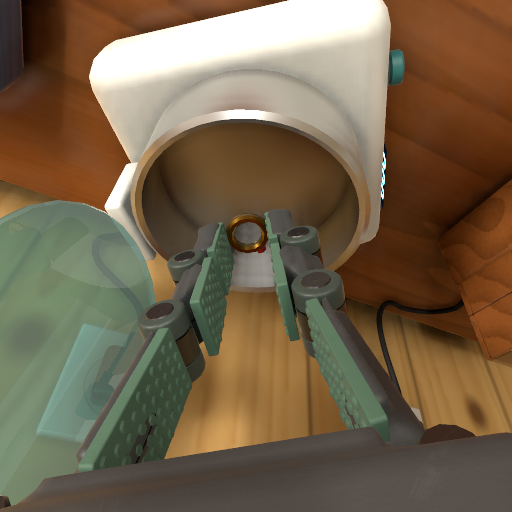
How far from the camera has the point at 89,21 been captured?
22.6cm

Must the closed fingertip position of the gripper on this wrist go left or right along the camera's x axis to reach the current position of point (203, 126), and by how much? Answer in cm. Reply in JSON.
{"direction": "left", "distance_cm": 2.0}

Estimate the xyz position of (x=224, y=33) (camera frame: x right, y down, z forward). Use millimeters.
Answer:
(-16, -114, 185)

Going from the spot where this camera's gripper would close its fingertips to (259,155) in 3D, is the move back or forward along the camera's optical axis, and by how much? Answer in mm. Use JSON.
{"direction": "forward", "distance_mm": 52}

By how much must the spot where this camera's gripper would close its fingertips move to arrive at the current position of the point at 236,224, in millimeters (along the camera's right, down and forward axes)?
(-6, -16, 11)

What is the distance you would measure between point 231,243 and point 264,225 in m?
0.020

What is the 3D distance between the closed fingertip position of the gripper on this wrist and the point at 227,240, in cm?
2.1

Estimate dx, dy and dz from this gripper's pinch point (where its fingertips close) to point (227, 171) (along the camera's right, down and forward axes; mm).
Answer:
(-15, -54, 63)

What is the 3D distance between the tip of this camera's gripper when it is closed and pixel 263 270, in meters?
0.096

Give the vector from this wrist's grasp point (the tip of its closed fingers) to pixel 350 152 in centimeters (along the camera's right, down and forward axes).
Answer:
(4.9, -5.0, 0.5)

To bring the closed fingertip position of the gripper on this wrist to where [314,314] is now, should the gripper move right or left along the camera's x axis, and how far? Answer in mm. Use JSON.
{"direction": "right", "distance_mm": 19}

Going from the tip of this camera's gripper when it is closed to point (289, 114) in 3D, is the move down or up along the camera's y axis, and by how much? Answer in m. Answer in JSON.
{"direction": "up", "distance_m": 0.063}

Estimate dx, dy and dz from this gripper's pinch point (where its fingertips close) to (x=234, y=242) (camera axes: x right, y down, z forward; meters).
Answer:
(-0.008, -0.007, 0.018)

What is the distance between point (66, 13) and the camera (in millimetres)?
224

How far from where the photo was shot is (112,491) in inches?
1.91

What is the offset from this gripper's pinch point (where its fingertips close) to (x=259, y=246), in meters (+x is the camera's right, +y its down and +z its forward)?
(0.005, -0.005, 0.020)

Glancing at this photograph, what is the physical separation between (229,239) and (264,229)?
19 mm

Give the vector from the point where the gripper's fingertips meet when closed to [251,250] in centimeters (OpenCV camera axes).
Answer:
(0.1, -0.3, 2.1)

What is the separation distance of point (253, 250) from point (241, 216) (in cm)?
2.1

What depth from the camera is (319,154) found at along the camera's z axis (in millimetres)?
220
